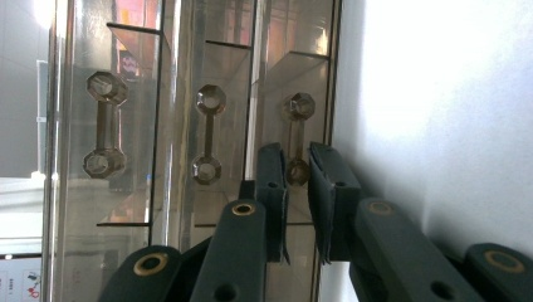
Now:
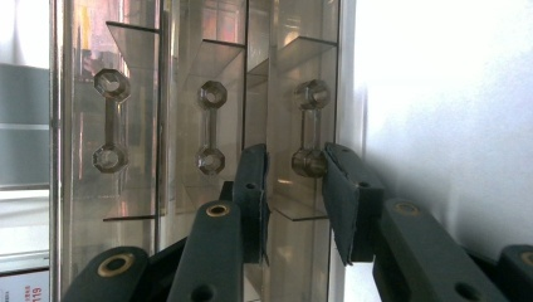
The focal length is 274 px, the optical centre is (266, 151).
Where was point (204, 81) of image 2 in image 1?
[203, 84]
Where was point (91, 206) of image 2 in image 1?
[84, 210]
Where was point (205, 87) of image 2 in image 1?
[203, 91]
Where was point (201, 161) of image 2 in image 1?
[196, 170]
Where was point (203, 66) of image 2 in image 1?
[203, 68]
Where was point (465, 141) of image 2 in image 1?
[495, 168]
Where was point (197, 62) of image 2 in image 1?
[197, 64]
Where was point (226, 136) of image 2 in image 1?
[224, 144]
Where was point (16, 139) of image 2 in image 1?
hidden
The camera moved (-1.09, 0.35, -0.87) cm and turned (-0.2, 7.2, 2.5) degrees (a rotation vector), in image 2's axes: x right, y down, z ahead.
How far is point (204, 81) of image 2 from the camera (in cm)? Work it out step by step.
In image 1: (203, 84)
Lens distortion: small
With the camera's turn undone = (203, 84) rotated by (0.2, -7.2, -2.5) degrees = (162, 84)
Shift in x = 162 - 204 = -42 px
Pixels from centre = 162 - 266 = -104 px
Depth = (focal length * move right - pixels from centre * move ahead) / shift = (274 * (-1.09) - (-104) * (-0.87)) / (-42) = (-298.66 - 90.48) / (-42) = -389.14 / (-42) = 9.3 cm
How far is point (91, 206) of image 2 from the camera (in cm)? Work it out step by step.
In image 1: (84, 210)
Lens distortion: small
With the camera's turn undone = (84, 210) rotated by (0.2, -7.2, -2.5) degrees = (33, 224)
Shift in x = 33 - 91 = -58 px
Pixels from centre = 33 - 266 = -233 px
Depth = (focal length * move right - pixels from centre * move ahead) / shift = (274 * (-1.09) - (-233) * (-0.87)) / (-58) = (-298.66 - 202.71) / (-58) = -501.37 / (-58) = 8.6 cm
